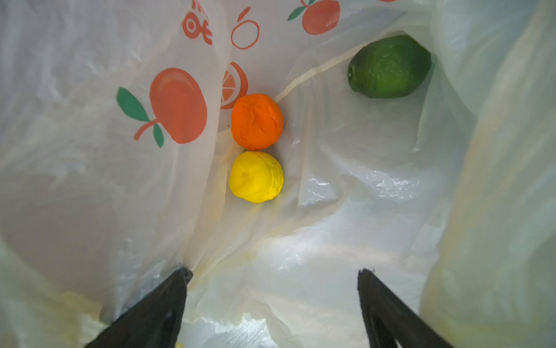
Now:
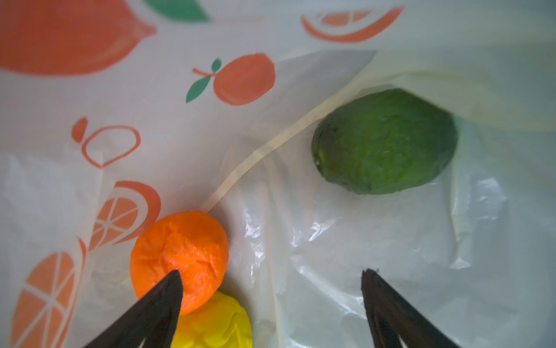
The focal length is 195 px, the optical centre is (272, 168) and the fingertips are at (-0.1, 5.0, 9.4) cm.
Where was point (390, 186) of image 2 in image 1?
[387, 90]
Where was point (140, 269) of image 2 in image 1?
[242, 109]
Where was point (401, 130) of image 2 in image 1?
[399, 54]
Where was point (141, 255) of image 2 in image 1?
[244, 103]
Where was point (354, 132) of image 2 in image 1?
[374, 52]
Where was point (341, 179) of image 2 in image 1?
[360, 81]
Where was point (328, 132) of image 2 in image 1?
[360, 54]
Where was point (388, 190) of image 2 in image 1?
[385, 94]
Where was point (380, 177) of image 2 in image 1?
[382, 82]
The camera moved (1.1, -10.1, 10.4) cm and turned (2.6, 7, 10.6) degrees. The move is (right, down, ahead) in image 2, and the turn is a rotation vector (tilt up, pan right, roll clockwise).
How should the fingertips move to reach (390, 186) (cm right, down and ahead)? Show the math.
Same point in image 1: (387, 90)
Lens distortion: small, but non-square pixels can throw off triangulation
Depth by eye ≈ 10.7 cm
Right of the camera = (x - centre x) · depth / focal length = (390 - 272) · 10.7 / 195 = 6.5 cm
Down from the camera = (y - centre y) · depth / focal length = (186 - 168) · 10.7 / 195 = 1.0 cm
Offset = (right, down, depth) - fingertips = (6.5, 1.0, 10.7) - (-0.1, 5.0, 9.4) = (6.6, -4.0, 1.3) cm
Between the fingers? no
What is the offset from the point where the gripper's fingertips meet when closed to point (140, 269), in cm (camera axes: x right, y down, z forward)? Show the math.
Same point in image 1: (242, 109)
Lens distortion: small, but non-square pixels can throw off triangulation
Depth by eye ≈ 13.4 cm
Right of the camera ≈ -9.0 cm
Down from the camera ≈ 6.5 cm
Offset = (right, down, depth) - fingertips = (-9.0, 6.5, 13.4) - (-0.1, 5.0, 9.4) = (-8.9, 1.5, 4.0) cm
Between the fingers? no
